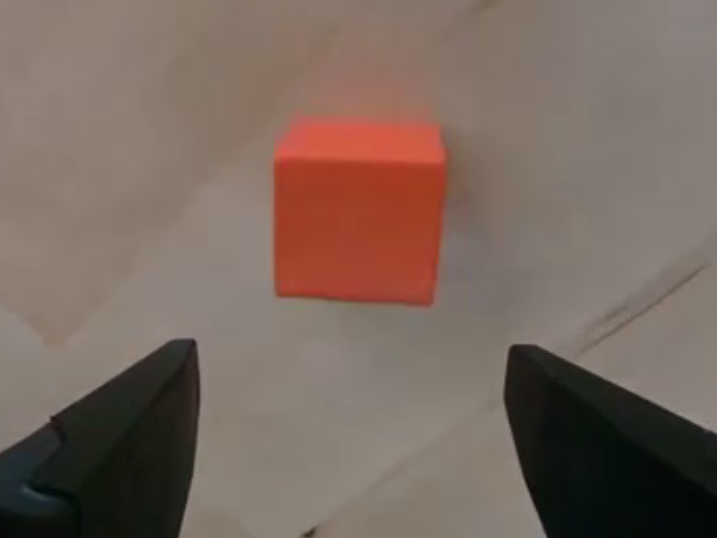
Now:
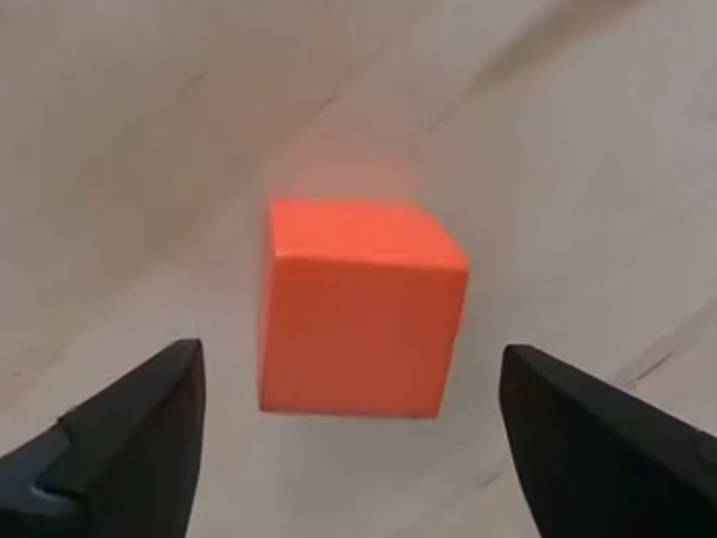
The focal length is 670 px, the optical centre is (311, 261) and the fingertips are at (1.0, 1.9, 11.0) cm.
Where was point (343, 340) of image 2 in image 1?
[338, 231]
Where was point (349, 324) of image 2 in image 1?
[342, 217]
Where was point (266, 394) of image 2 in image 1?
[280, 282]
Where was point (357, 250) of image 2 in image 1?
[346, 153]
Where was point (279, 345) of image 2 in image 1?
[284, 232]
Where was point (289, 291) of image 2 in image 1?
[288, 186]
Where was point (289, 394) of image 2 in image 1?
[299, 282]
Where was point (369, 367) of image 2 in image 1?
[363, 257]
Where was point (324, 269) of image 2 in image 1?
[316, 167]
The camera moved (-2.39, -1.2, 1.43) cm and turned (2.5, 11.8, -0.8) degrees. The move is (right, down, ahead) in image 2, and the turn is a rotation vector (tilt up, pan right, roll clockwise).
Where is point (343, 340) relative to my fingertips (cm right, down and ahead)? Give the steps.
In image 1: (338, 231)
Lens distortion: small
With the camera's turn undone = (338, 231) rotated by (-2.5, -11.8, 0.8) degrees = (199, 260)
Shift in x = 199 − 343 = -144 px
Pixels from centre = 199 − 311 = -112 px
Depth = (focal length × move right − pixels from centre × move ahead) ÷ shift = (670 × (-2.39) − (-112) × 1.43) ÷ (-144) = (-1601.3 − (-160.16)) ÷ (-144) = -1441.14 ÷ (-144) = 10.0 cm
Right of the camera = (x − centre x) × depth ÷ focal length = (343 − 311) × 10.0 ÷ 670 = 0.5 cm
Down from the camera = (y − centre y) × depth ÷ focal length = (340 − 261) × 10.0 ÷ 670 = 1.2 cm
Offset = (right, down, depth) − fingertips = (0.5, 1.2, 10.0) − (1.0, 1.9, 11.0) = (-0.5, -0.7, -1.0) cm
Between the fingers? maybe
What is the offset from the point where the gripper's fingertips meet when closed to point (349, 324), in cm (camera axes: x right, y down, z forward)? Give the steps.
In image 1: (342, 217)
Lens distortion: small
With the camera's turn undone = (342, 217) rotated by (-2.5, -11.8, 0.8) degrees = (204, 246)
Shift in x = 204 − 349 = -145 px
Pixels from centre = 204 − 311 = -107 px
Depth = (focal length × move right − pixels from centre × move ahead) ÷ shift = (670 × (-2.39) − (-107) × 1.43) ÷ (-145) = (-1601.3 − (-153.01)) ÷ (-145) = -1448.29 ÷ (-145) = 10.0 cm
Right of the camera = (x − centre x) × depth ÷ focal length = (349 − 311) × 10.0 ÷ 670 = 0.6 cm
Down from the camera = (y − centre y) × depth ÷ focal length = (324 − 261) × 10.0 ÷ 670 = 0.9 cm
Offset = (right, down, depth) − fingertips = (0.6, 0.9, 10.0) − (1.0, 1.9, 11.0) = (-0.4, -1.0, -1.0) cm
Between the fingers? maybe
